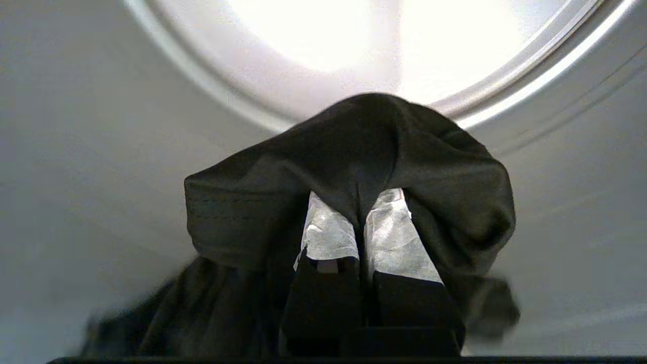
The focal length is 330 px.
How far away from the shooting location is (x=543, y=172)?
1.174ft
